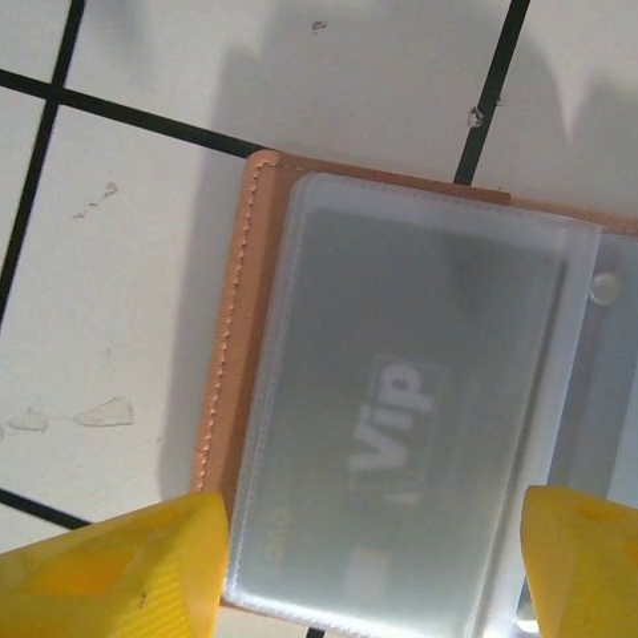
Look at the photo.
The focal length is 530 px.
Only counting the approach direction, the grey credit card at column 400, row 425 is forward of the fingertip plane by 0.9 in.
